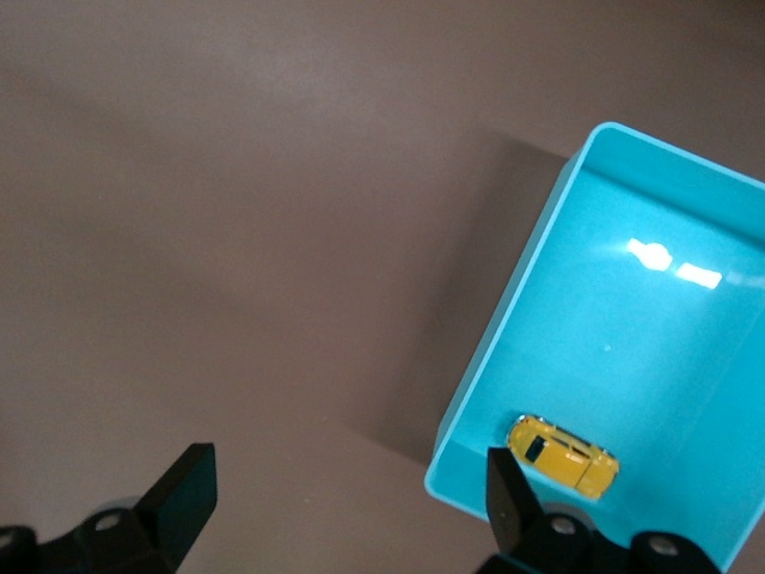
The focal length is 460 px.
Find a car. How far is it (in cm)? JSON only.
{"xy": [564, 455], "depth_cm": 42.9}
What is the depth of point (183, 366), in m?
0.49
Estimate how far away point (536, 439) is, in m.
0.43
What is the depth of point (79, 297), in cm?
49.9
